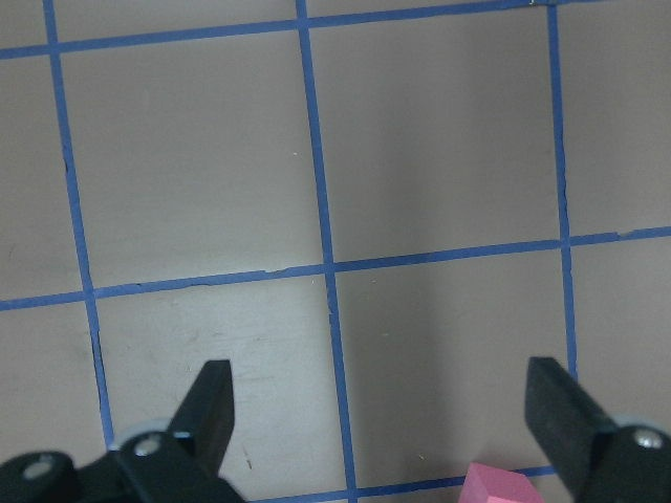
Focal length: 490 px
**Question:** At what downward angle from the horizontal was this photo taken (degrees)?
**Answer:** around 85 degrees

